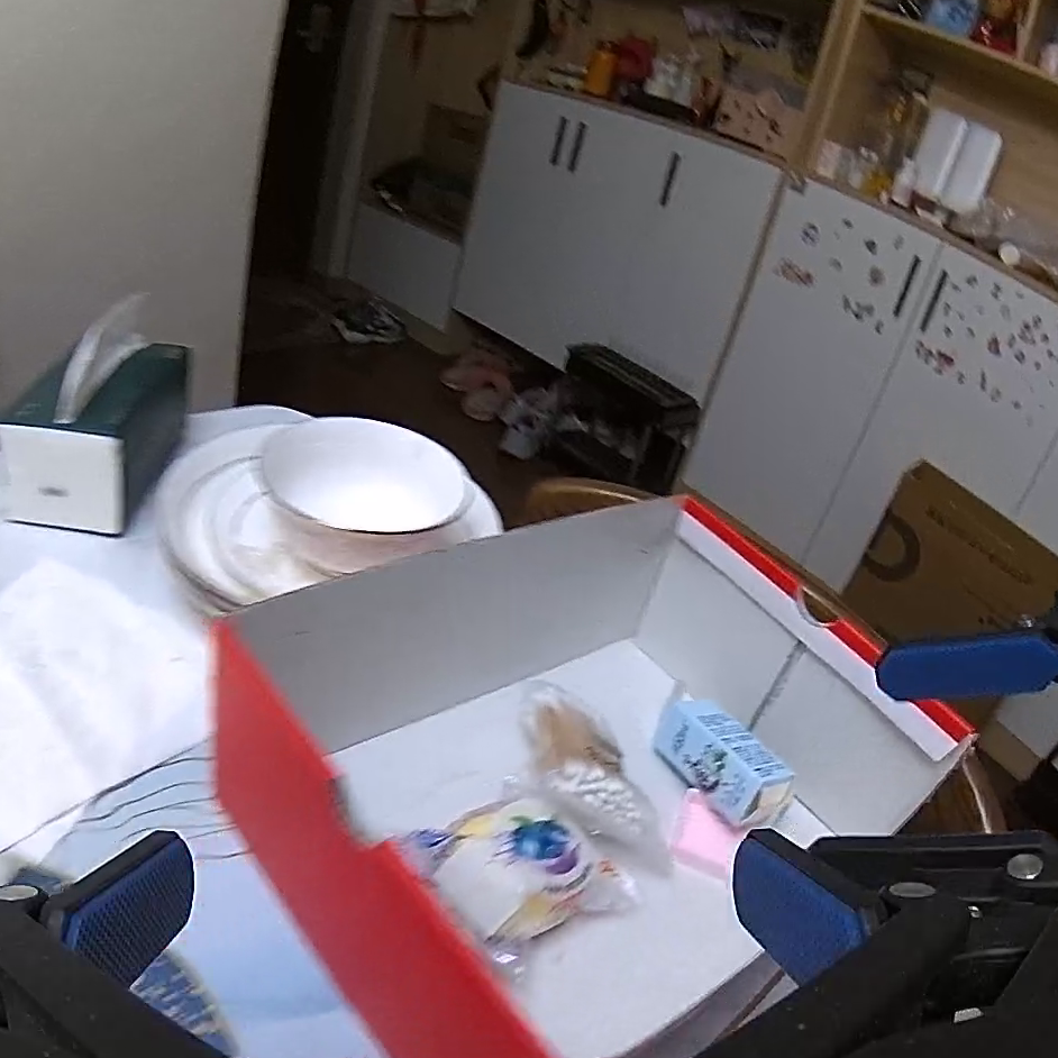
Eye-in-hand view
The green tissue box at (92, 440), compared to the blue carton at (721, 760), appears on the left side in the image.
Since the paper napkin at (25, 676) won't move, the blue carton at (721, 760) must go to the left in the image to meet it.
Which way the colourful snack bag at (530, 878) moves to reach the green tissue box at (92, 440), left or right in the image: left.
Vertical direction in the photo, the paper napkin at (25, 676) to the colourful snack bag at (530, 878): down.
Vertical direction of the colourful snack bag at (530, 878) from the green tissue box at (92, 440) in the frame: down
